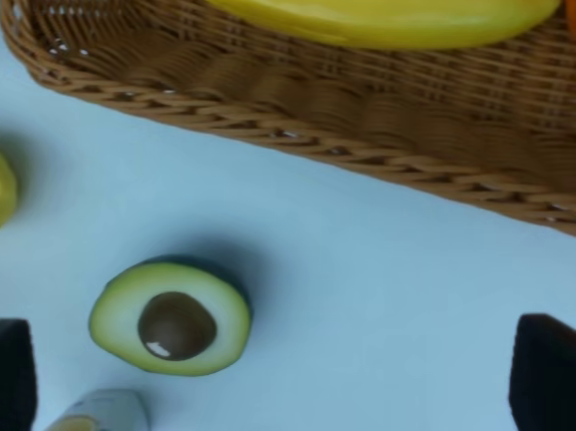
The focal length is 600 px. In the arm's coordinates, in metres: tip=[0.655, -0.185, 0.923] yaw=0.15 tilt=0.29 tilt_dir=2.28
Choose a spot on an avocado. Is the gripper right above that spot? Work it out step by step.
Avocado: at (171, 317)
Where the gripper would land: (325, 199)
Error right in the image ≈ -0.066 m
Error up in the image ≈ -0.046 m
Image right, in the arm's axes = (cos(yaw), sin(yaw)) = (cos(0.15), sin(0.15)) = (0.989, 0.149)
Image up, in the arm's axes = (-sin(yaw), cos(yaw)) = (-0.149, 0.989)
Move = error right × image right + error up × image up = -0.066 × (0.989, 0.149) + (-0.046) × (-0.149, 0.989) = (-0.058, -0.055) m
New position = tip + move = (0.655, -0.185) + (-0.058, -0.055) = (0.597, -0.240) m
Distance to move = √((-0.058)² + (-0.055)²) = 0.080 m
Lined up (within 0.02 m)? 0.080 ≥ 0.02, so no
